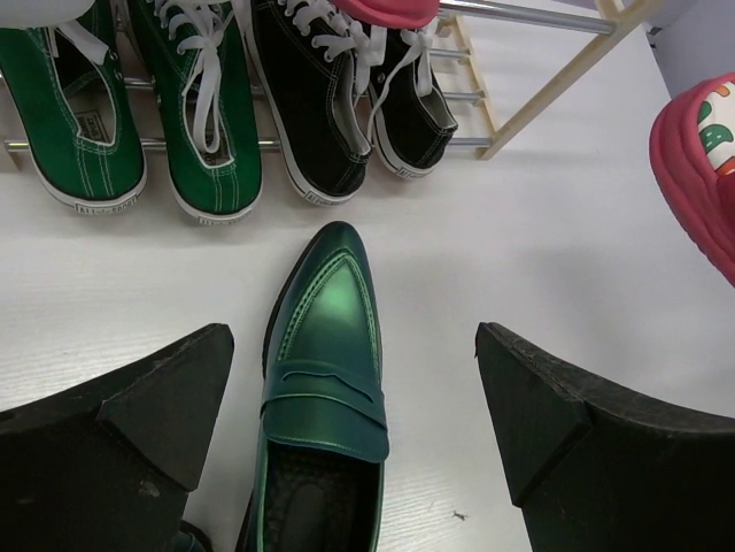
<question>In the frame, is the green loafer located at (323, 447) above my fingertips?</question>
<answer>No.</answer>
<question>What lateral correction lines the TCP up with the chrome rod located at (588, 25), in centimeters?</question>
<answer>Close to 17.2 centimeters right.</answer>
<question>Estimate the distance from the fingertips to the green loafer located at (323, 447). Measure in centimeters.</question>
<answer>That's about 14.5 centimeters.</answer>
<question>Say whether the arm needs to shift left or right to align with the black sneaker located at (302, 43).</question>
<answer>From what I can see, left.</answer>
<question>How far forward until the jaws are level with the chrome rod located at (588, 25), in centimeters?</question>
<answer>28.0 centimeters in the pointing direction.</answer>
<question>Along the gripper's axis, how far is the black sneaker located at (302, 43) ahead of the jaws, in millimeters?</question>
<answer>Looks like 298 millimeters.</answer>
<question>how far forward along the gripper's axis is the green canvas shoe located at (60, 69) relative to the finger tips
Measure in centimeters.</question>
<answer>Close to 21.0 centimeters.</answer>
